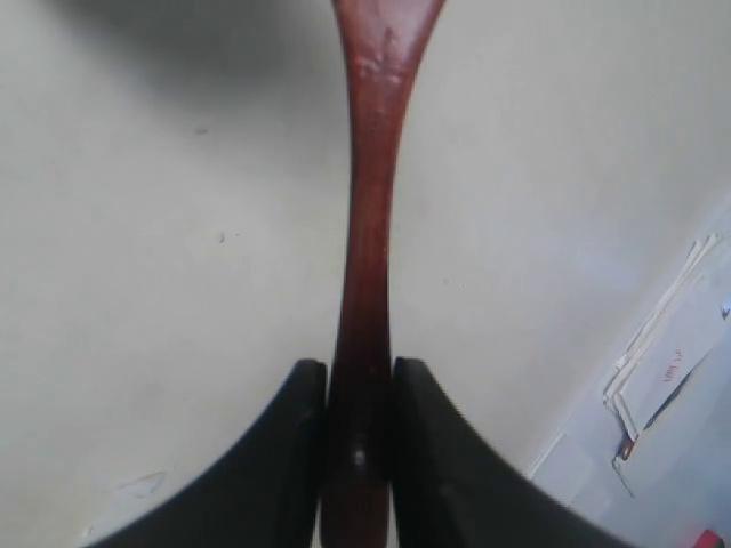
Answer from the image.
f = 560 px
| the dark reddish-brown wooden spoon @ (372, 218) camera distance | 10.0 cm |
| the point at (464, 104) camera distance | 27.6 cm |
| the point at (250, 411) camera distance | 26.6 cm |
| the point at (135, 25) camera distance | 17.7 cm |
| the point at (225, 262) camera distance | 22.8 cm |
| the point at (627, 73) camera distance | 34.9 cm |
